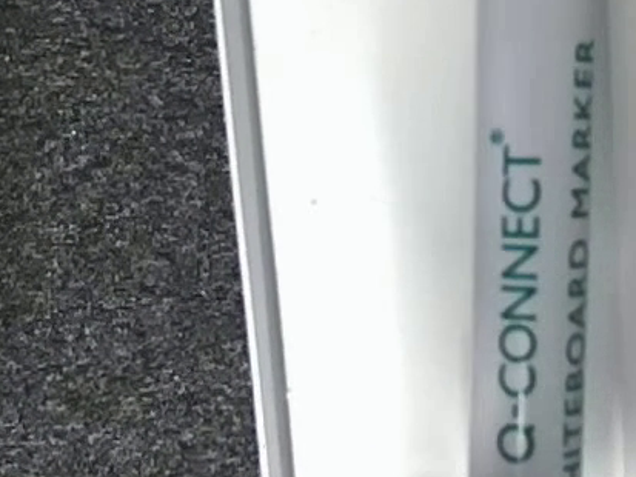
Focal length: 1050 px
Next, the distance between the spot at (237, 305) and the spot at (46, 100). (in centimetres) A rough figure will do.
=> 27 centimetres
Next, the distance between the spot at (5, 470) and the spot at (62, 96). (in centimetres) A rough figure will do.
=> 40 centimetres
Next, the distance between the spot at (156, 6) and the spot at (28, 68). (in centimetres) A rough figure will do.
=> 12 centimetres
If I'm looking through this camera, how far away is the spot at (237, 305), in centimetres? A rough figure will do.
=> 100 centimetres
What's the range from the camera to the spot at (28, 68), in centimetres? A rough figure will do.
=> 85 centimetres
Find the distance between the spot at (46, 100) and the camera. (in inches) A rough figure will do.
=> 34 inches
